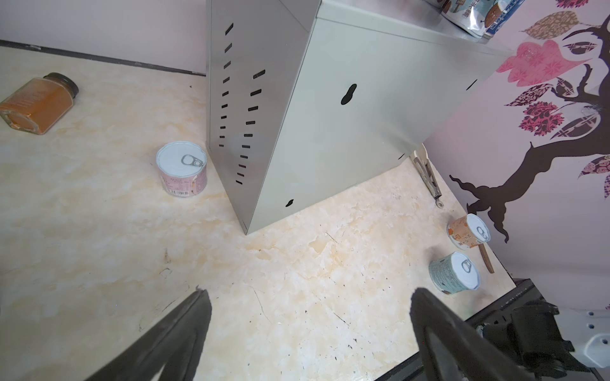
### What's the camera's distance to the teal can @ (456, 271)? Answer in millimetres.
451 mm

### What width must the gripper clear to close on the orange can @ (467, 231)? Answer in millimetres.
95 mm

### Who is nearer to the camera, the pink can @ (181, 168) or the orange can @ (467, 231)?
The pink can

